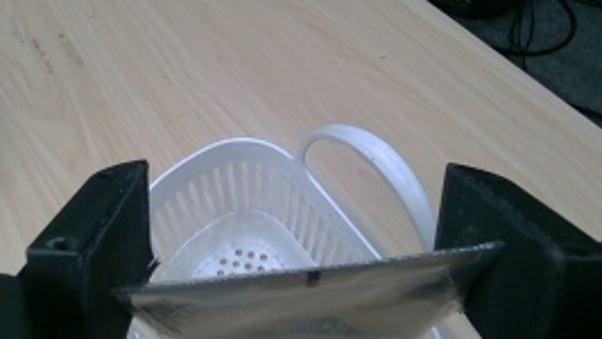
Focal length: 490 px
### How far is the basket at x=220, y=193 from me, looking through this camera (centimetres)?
The camera is 28.6 centimetres from the basket at x=220, y=193.

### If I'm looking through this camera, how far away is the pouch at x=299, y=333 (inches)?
Its depth is about 3.0 inches.

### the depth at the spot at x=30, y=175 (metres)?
The spot at x=30, y=175 sits about 0.353 metres away.

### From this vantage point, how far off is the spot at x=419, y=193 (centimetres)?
Roughly 18.4 centimetres from the viewpoint.

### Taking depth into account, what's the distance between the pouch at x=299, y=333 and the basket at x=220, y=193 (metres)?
Roughly 0.215 metres.

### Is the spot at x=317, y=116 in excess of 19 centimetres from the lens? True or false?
True.

